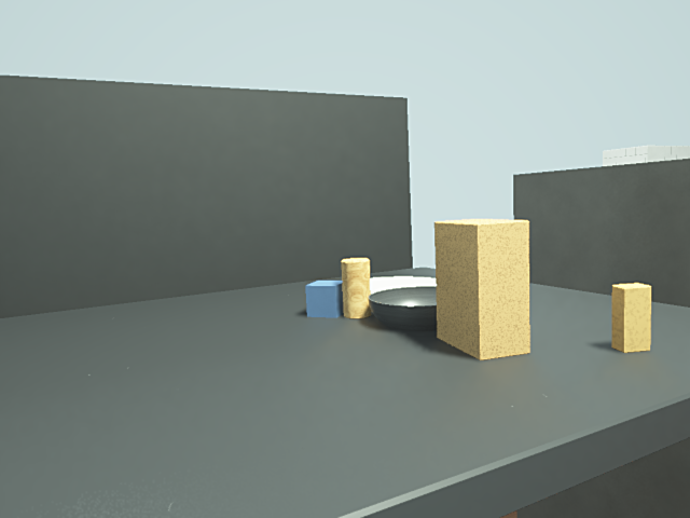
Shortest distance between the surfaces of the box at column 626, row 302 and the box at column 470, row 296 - 69 millimeters
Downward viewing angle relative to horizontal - 6°
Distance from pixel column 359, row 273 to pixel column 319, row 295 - 55 millimeters
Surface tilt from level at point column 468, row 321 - 90°
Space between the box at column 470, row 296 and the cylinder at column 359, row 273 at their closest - 114 millimeters
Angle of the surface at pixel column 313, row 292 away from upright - 0°
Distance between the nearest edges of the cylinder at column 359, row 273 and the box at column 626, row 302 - 245 millimeters
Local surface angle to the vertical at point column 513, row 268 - 0°
